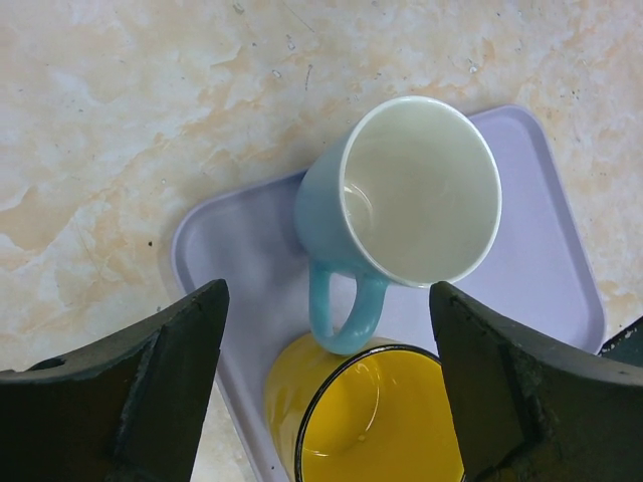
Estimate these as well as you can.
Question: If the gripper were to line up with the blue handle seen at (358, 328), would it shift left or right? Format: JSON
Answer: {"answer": "right"}

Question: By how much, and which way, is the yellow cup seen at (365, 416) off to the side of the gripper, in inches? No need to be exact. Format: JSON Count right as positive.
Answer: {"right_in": 1}

